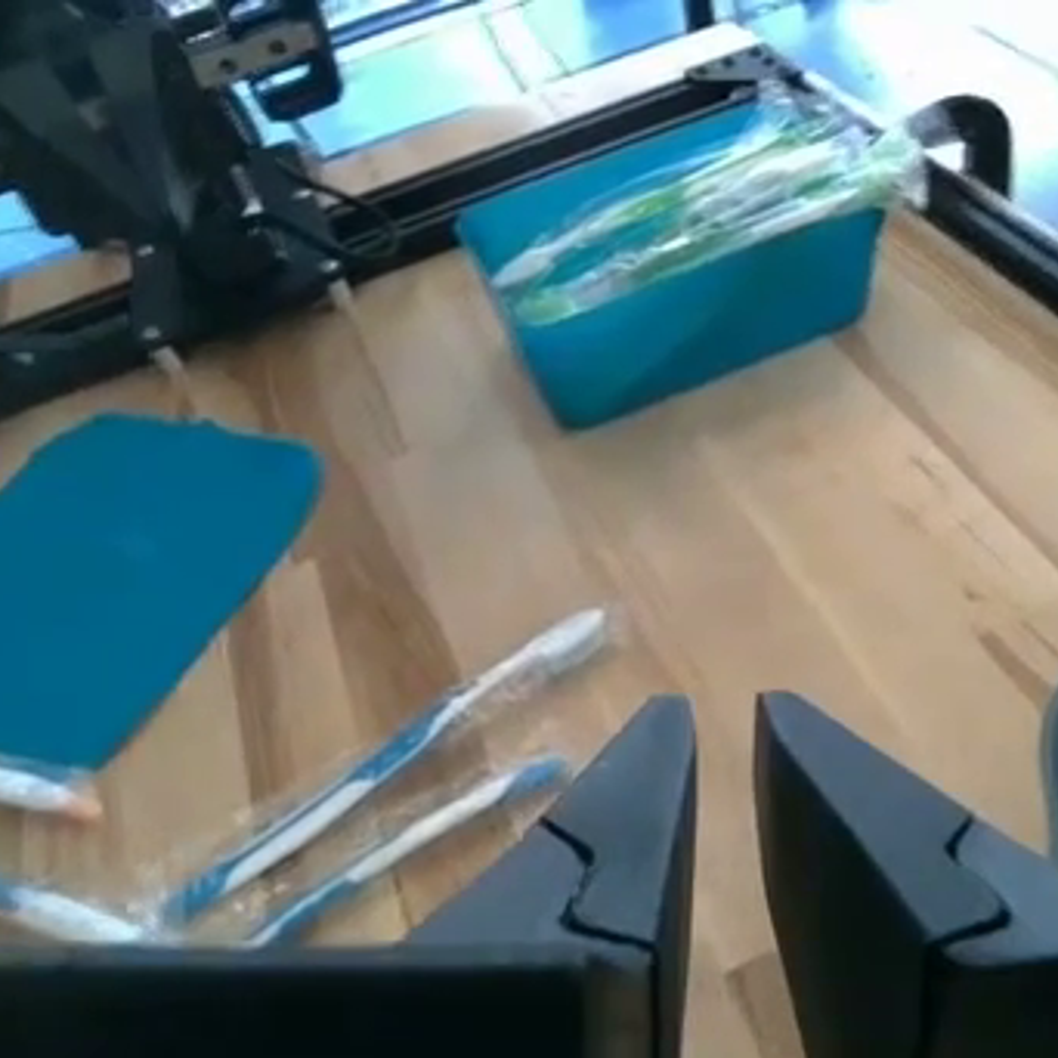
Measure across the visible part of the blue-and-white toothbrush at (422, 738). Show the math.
Physical span ≈ 18.5 cm
Endpoints: (161, 912), (604, 618)
Span in the image = sqrt((604 - 161)^2 + (912 - 618)^2) = 532 px
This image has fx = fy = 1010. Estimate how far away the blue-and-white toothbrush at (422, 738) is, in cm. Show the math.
Depth = focal length * physical span / span in the image = 1010 * 18.5 / 532 = 35.1 cm
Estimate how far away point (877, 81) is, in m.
2.496
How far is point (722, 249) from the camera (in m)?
0.444
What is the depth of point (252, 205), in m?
0.578
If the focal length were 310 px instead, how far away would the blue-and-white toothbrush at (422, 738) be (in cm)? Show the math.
Depth = focal length * physical span / span in the image = 310 * 18.5 / 532 = 10.8 cm
